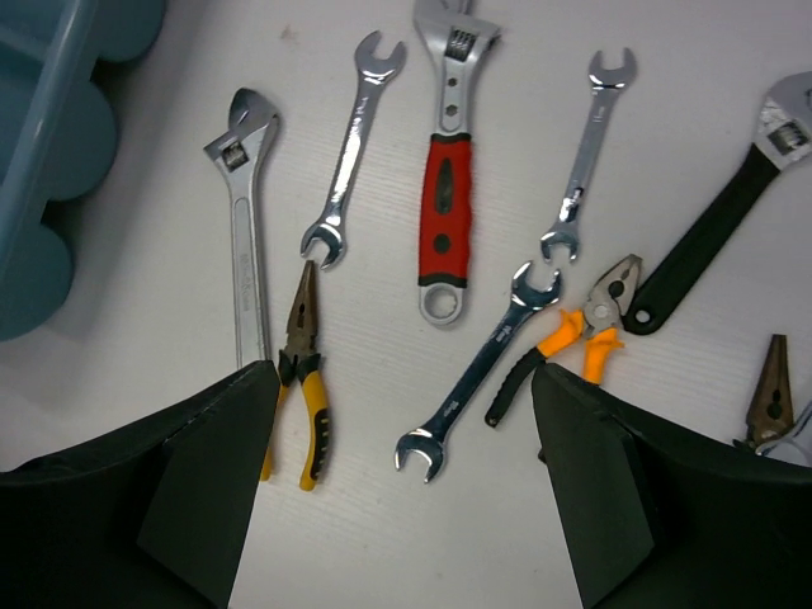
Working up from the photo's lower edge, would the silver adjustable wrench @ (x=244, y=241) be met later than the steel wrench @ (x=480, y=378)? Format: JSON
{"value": "yes"}
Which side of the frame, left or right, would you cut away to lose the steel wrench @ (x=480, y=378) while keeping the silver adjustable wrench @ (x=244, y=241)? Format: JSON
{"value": "right"}
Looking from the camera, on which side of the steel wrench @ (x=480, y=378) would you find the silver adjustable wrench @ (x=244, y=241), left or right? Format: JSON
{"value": "left"}
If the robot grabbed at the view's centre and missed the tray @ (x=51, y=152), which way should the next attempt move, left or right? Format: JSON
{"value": "left"}
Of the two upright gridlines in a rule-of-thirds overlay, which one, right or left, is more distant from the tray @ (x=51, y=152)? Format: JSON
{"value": "right"}
